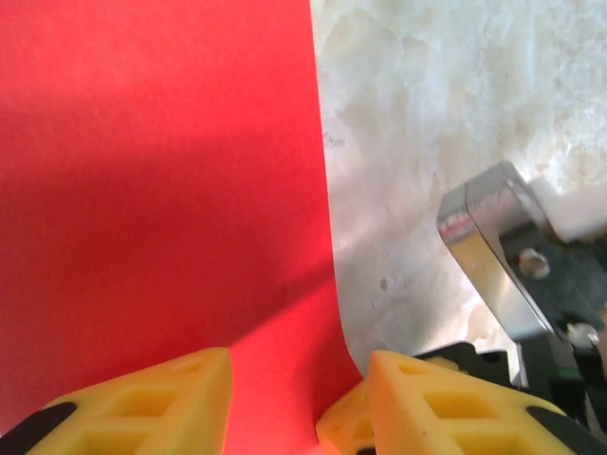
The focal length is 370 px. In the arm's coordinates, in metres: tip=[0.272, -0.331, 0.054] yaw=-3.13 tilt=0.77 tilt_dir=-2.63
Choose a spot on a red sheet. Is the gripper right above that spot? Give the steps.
Red sheet: pixel (165, 234)
Spot straight below the gripper: (224, 323)
Gap right in the image ≈ -0.018 m
Gap up in the image ≈ 0.031 m
Image right, in the arm's axes = (cos(yaw), sin(yaw)) = (cos(-3.13), sin(-3.13)) = (-1.000, -0.012)
Image up, in the arm's axes = (-sin(yaw), cos(yaw)) = (0.012, -1.000)
Move = gap right · image right + gap up · image up = -0.018 · (-1.000, -0.012) + 0.031 · (0.012, -1.000) = (0.018, -0.031) m
Goal = tip + move = (0.272, -0.331) + (0.018, -0.031) = (0.290, -0.362) m
Distance to move = √(0.018² + (-0.031)²) = 0.036 m
Lined up (within 0.02 m)? 0.036 ≥ 0.02, so no
